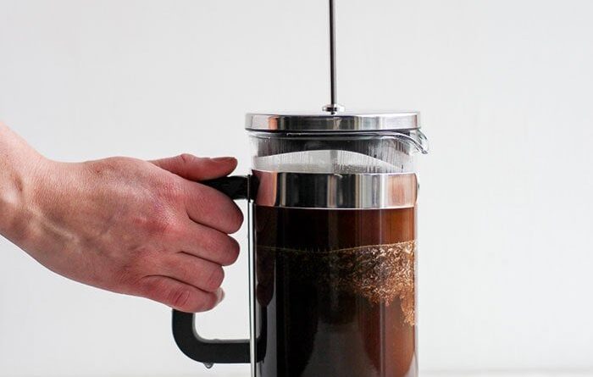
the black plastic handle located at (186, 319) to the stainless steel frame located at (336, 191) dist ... 15.5 cm
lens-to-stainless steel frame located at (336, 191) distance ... 83.2 cm
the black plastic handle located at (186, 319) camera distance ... 91.8 cm
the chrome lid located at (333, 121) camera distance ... 82.3 cm
